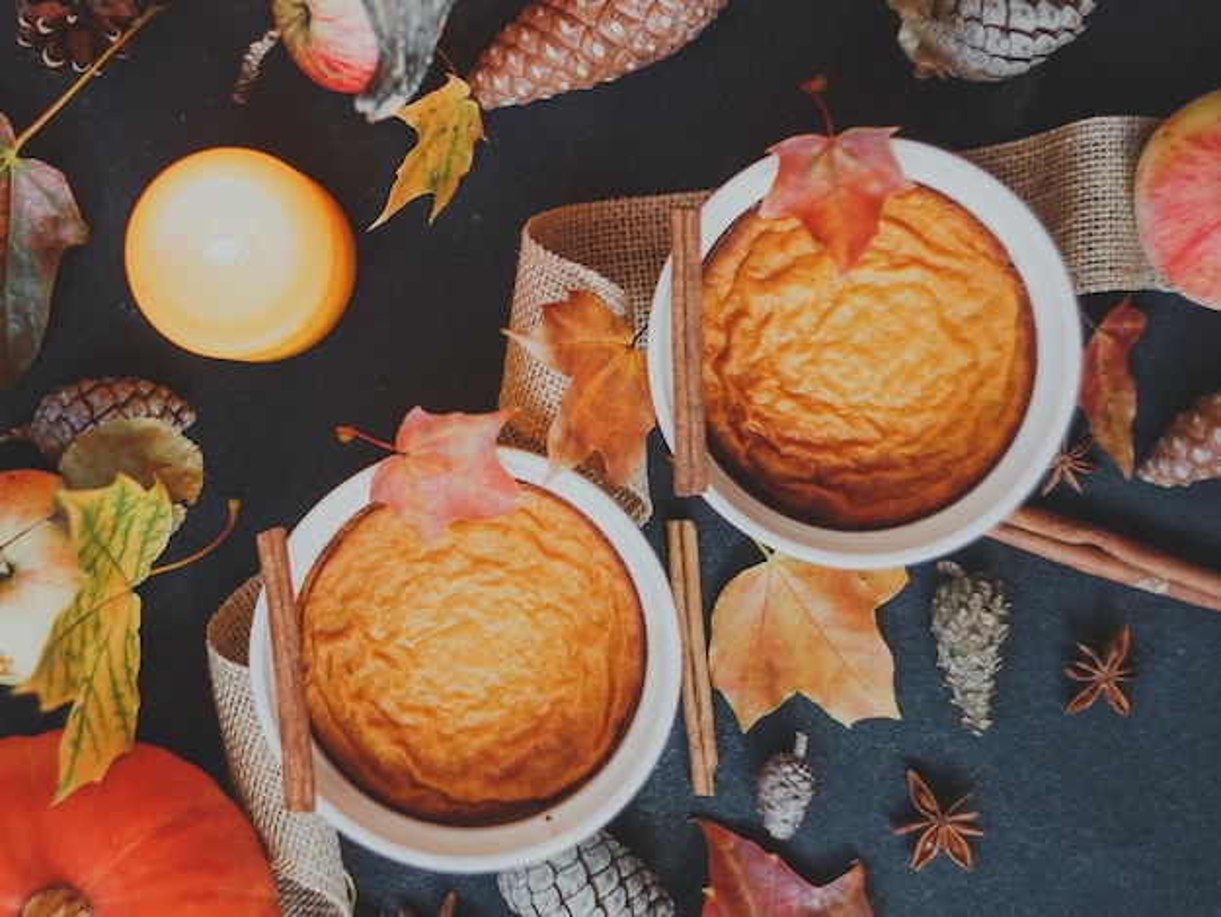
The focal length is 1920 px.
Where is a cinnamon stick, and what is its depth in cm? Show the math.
Location: (687, 352)
Edge pixels: (685, 207), (691, 494)
Apparent size = sqrt((691 - 685)^2 + (494 - 207)^2) = 287 px
Real size ≈ 7.4 cm
Depth = focal length * real size / apparent size = 1920 * 7.4 / 287 = 49.5 cm
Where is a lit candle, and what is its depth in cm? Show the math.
Location: (238, 256)
Edge pixels: (131, 217), (348, 295)
Apparent size = sqrt((348 - 131)^2 + (295 - 217)^2) = 231 px
Real size ≈ 6.5 cm
Depth = focal length * real size / apparent size = 1920 * 6.5 / 231 = 54.0 cm
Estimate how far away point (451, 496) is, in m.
0.52
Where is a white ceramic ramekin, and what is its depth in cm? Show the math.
Location: (1026, 438)
Edge pixels: (765, 543), (1042, 227)
Apparent size = sqrt((1042 - 765)^2 + (543 - 227)^2) = 420 px
Real size ≈ 11.0 cm
Depth = focal length * real size / apparent size = 1920 * 11.0 / 420 = 50.3 cm
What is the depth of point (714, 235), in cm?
50.9
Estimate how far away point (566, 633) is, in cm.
52.8
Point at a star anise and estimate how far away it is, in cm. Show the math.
Location: (939, 826)
Edge pixels: (907, 771), (968, 871)
Apparent size = sqrt((968 - 907)^2 + (871 - 771)^2) = 117 px
Real size ≈ 3.5 cm
Depth = focal length * real size / apparent size = 1920 * 3.5 / 117 = 57.4 cm
